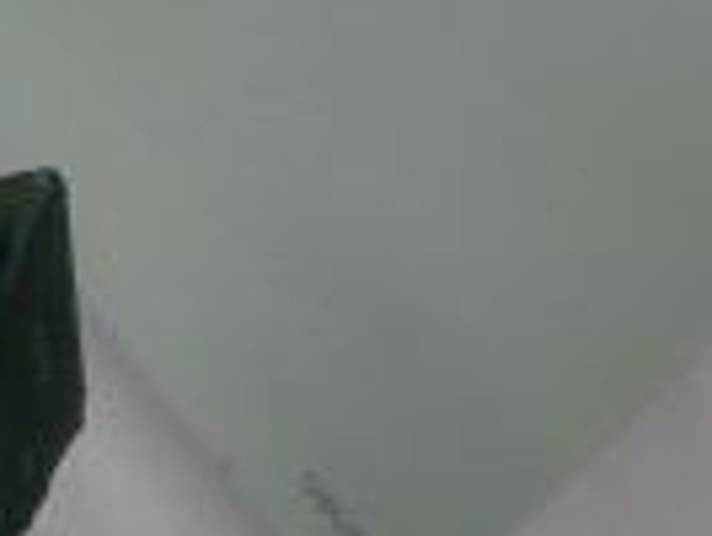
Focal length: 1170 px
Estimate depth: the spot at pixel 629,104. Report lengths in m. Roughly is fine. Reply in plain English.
Looking through the camera, the spot at pixel 629,104 is about 0.18 m away.
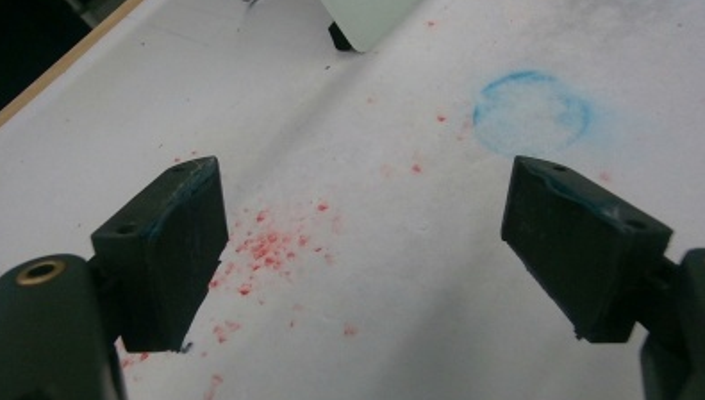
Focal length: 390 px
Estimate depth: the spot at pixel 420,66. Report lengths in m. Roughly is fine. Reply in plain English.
Looking through the camera, the spot at pixel 420,66 is about 0.21 m away.
